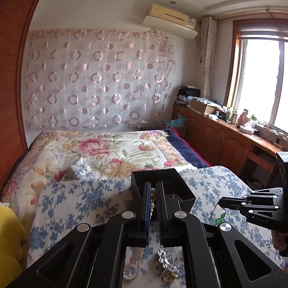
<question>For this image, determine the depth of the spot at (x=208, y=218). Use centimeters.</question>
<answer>About 30.6 centimeters</answer>
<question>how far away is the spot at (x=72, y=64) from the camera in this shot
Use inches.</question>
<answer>About 62.2 inches</answer>
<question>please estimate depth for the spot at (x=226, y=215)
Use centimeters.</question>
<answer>About 31.2 centimeters</answer>
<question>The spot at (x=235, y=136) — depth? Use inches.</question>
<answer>About 51.2 inches</answer>
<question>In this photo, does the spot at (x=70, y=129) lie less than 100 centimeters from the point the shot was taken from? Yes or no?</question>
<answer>No</answer>
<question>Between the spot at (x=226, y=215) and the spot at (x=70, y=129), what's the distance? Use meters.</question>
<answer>About 2.146 meters</answer>
